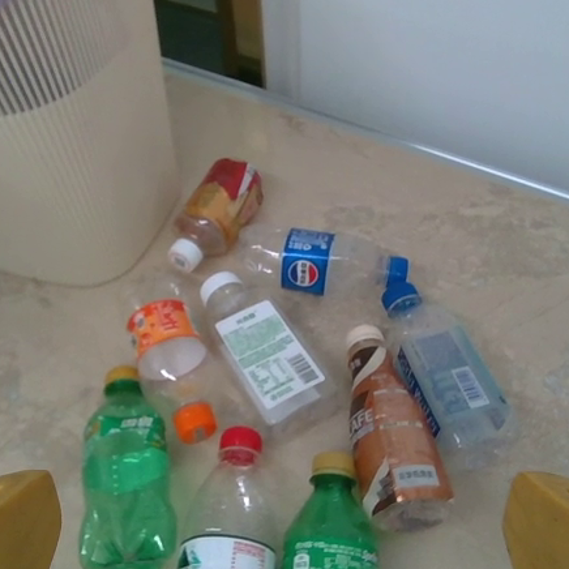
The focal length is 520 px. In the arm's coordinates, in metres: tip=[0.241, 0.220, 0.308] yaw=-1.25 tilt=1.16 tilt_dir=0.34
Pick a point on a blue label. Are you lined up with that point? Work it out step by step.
Blue label: at (304, 264)
Spot straight below the gripper: below the image
Offset right in the image ≈ 0.010 m
Offset up in the image ≈ 0.292 m
Image right, in the arm's axes = (cos(yaw), sin(yaw)) = (cos(-1.25), sin(-1.25)) = (0.315, -0.949)
Image up, in the arm's axes = (-sin(yaw), cos(yaw)) = (0.949, 0.315)
Move = offset right × image right + offset up × image up = 0.010 × (0.315, -0.949) + 0.292 × (0.949, 0.315) = (0.280, 0.082) m
Target = tip + move = (0.241, 0.220) + (0.280, 0.082) = (0.521, 0.302) m
Distance to move = √(0.280² + 0.082²) = 0.292 m
Lined up (within 0.02 m)? 0.292 ≥ 0.02, so no
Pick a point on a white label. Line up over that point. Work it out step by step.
White label: at (278, 371)
Spot straight below the gripper: below the image
Offset right in the image ≈ -0.012 m
Offset up in the image ≈ 0.185 m
Image right, in the arm's axes = (cos(yaw), sin(yaw)) = (cos(-1.25), sin(-1.25)) = (0.315, -0.949)
Image up, in the arm's axes = (-sin(yaw), cos(yaw)) = (0.949, 0.315)
Move = offset right × image right + offset up × image up = -0.012 × (0.315, -0.949) + 0.185 × (0.949, 0.315) = (0.172, 0.070) m
Target = tip + move = (0.241, 0.220) + (0.172, 0.070) = (0.413, 0.290) m
Distance to move = √(0.172² + 0.070²) = 0.186 m
Lined up already (within 0.02 m)? 0.186 ≥ 0.02, so no
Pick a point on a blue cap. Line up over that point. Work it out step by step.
Blue cap: at (401, 296)
Spot straight below the gripper: below the image
Offset right in the image ≈ 0.094 m
Offset up in the image ≈ 0.260 m
Image right, in the arm's axes = (cos(yaw), sin(yaw)) = (cos(-1.25), sin(-1.25)) = (0.315, -0.949)
Image up, in the arm's axes = (-sin(yaw), cos(yaw)) = (0.949, 0.315)
Move = offset right × image right + offset up × image up = 0.094 × (0.315, -0.949) + 0.260 × (0.949, 0.315) = (0.276, -0.007) m
Target = tip + move = (0.241, 0.220) + (0.276, -0.007) = (0.517, 0.213) m
Distance to move = √(0.276² + (-0.007)²) = 0.276 m
Lined up already (within 0.02 m)? 0.276 ≥ 0.02, so no
